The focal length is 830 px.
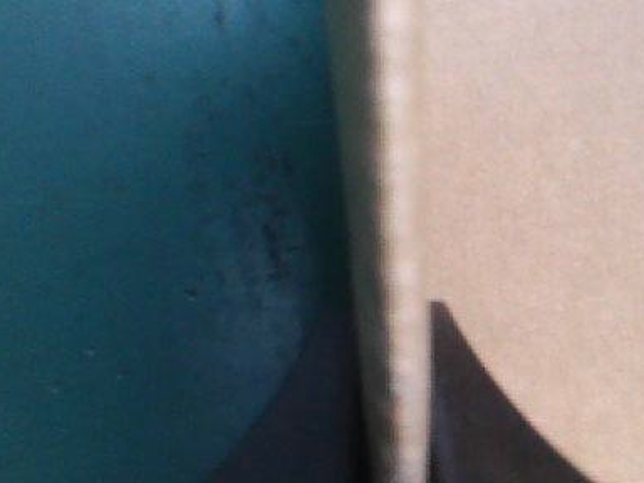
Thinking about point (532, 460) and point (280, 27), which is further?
point (280, 27)

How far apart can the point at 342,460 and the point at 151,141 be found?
149 mm

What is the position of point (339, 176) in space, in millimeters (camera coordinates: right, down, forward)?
(5, -17, 220)

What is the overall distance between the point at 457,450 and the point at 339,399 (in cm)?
1.5

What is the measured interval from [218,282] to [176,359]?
24 mm

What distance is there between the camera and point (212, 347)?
0.231m

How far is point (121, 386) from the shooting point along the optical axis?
232 mm

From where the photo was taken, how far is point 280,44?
211 mm

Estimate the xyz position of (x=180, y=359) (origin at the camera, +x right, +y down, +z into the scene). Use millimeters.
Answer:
(-38, 31, 231)

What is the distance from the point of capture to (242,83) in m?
0.213

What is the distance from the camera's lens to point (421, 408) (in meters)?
0.090

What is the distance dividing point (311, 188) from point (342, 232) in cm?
1.5

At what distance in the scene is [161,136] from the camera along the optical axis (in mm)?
215

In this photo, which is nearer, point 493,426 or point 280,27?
point 493,426

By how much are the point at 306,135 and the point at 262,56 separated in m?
0.024

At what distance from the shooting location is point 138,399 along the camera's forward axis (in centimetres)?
23.3

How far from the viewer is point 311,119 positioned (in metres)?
0.217

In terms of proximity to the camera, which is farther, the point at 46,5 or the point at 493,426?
the point at 46,5

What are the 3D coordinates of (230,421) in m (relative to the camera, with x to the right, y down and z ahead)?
(-0.025, 0.049, 0.237)

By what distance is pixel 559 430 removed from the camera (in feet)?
0.733

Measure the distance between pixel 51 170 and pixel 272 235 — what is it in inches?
2.29
